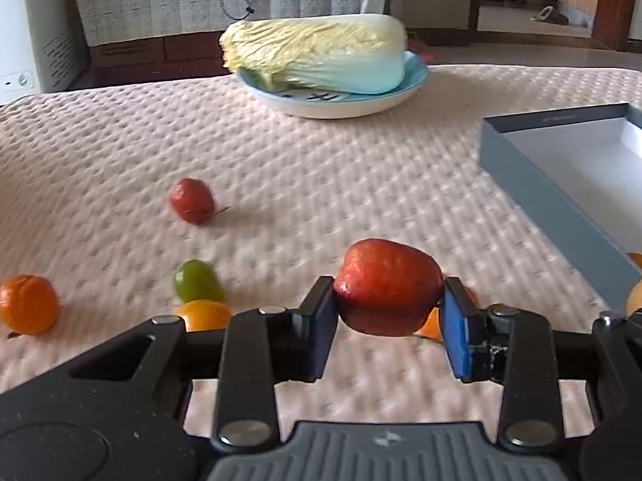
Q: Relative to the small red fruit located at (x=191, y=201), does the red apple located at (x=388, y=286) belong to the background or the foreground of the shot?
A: The foreground
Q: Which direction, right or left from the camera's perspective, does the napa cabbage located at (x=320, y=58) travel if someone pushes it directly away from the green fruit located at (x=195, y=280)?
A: Right
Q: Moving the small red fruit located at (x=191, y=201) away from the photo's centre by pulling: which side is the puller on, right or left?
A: Left
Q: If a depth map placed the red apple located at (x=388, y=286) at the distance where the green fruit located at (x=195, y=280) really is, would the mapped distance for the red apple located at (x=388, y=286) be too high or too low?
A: Too high
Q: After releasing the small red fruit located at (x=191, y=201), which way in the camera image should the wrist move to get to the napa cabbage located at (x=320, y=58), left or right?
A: Right
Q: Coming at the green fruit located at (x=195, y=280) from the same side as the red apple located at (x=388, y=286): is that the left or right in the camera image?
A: Right
